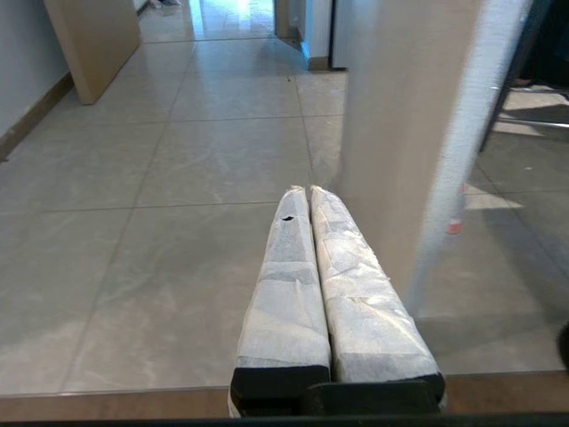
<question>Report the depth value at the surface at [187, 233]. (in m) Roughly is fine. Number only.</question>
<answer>1.1</answer>
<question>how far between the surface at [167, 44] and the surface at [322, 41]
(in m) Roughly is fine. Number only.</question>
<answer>1.1</answer>
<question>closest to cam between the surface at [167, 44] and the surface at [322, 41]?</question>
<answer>surface at [322, 41]</answer>
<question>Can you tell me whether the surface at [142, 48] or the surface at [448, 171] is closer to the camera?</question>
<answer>surface at [448, 171]</answer>
